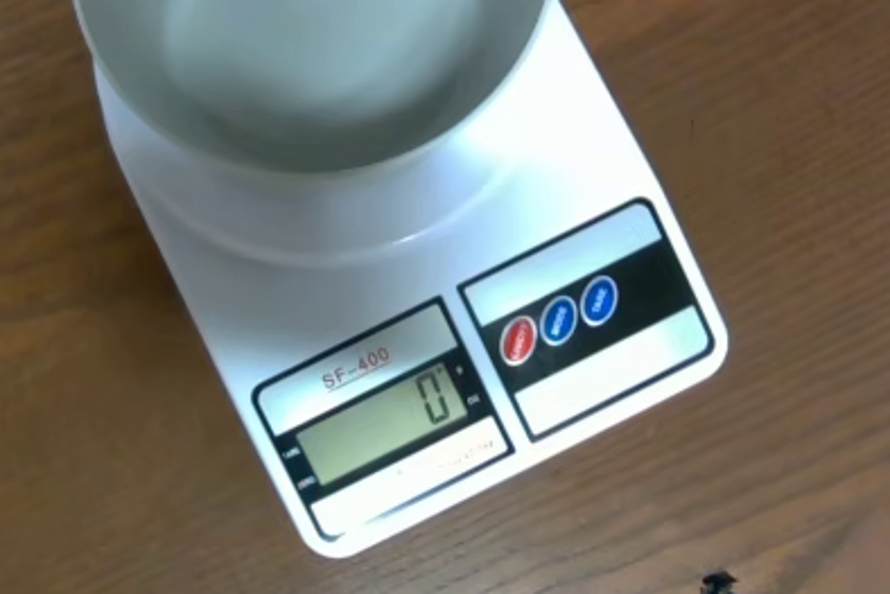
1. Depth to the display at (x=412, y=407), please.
232 millimetres
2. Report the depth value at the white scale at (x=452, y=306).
232 millimetres
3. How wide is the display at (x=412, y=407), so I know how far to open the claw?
19 millimetres
